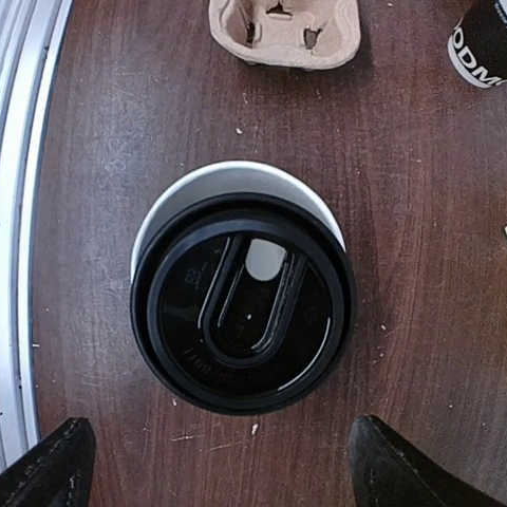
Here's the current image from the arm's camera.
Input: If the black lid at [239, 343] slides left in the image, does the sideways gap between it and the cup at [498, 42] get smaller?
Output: no
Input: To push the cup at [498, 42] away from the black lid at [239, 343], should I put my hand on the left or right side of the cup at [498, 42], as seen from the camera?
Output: left
